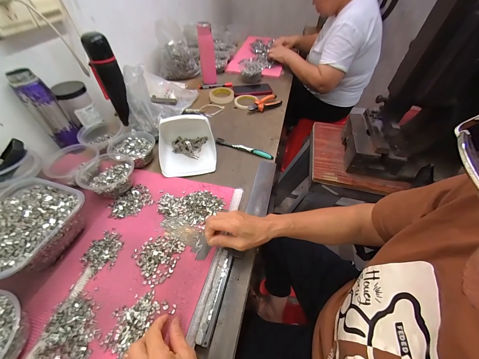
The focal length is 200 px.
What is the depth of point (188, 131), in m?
0.522
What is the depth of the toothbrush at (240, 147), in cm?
61.0
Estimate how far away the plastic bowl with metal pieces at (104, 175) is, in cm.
48.9
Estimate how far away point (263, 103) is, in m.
0.765
